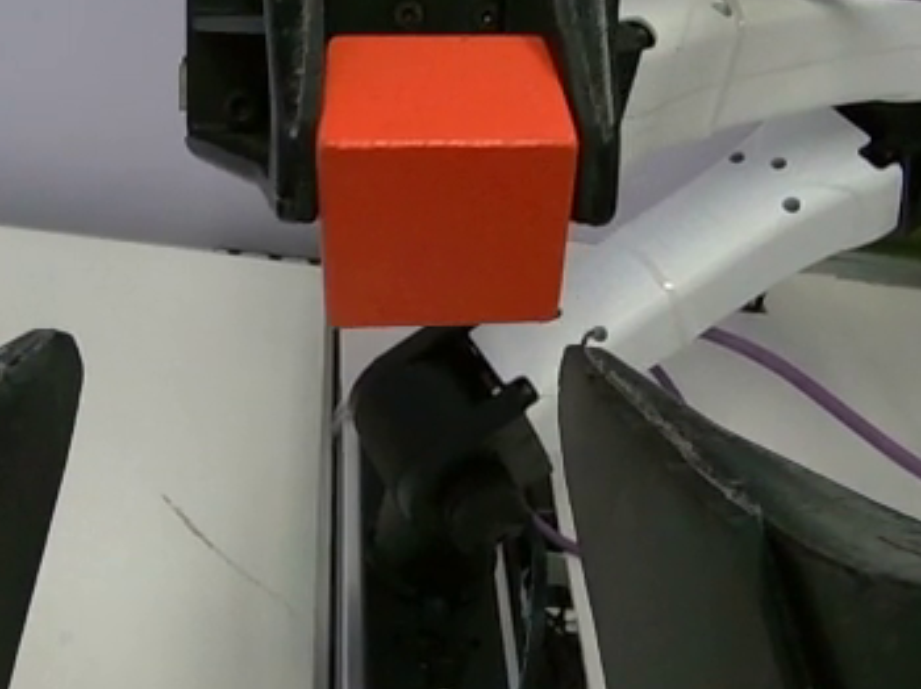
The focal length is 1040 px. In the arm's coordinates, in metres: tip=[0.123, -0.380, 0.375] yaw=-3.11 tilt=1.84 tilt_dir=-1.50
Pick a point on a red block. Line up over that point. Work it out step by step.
Red block: at (448, 130)
Spot straight below the gripper: (310, 367)
Error right in the picture ≈ 0.012 m
Error up in the picture ≈ -0.004 m
Picture right, in the arm's axes = (cos(yaw), sin(yaw)) = (cos(-3.11), sin(-3.11)) = (-1.000, -0.032)
Picture up, in the arm's axes = (-sin(yaw), cos(yaw)) = (0.032, -1.000)
Move = error right × picture right + error up × picture up = 0.012 × (-1.000, -0.032) + (-0.004) × (0.032, -1.000) = (-0.012, 0.004) m
Target = tip + move = (0.123, -0.380) + (-0.012, 0.004) = (0.111, -0.376) m
Distance to move = √((-0.012)² + 0.004²) = 0.013 m
Lined up before moving (within 0.02 m)? 0.013 < 0.02, so yes
